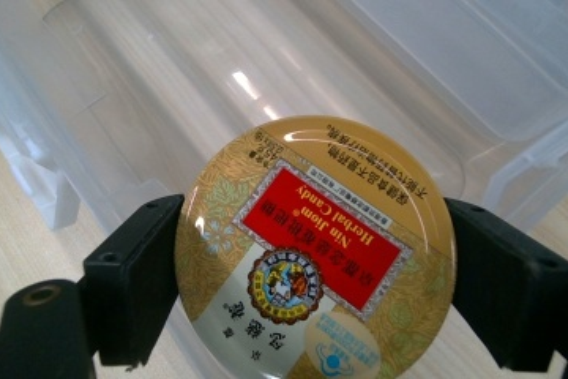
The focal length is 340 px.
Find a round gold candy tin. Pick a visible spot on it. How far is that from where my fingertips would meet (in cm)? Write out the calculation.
Where the fingertips would meet: at (301, 209), depth ≈ 11.2 cm
Round gold candy tin: at (314, 258), depth ≈ 7.2 cm
Ahead = object depth - fingertip depth = 7.2 - 11.2 = -4.0 cm
Right of the fingertips ≈ 0.0 cm
Down from the fingertips ≈ 0.8 cm
Total distance = √(ahead² + right² + down²) = √((-4.0)² + 0.0² + 0.8²) = 4.1 cm
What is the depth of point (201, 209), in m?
0.075
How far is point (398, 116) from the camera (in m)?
0.241
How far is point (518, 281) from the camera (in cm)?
6.3
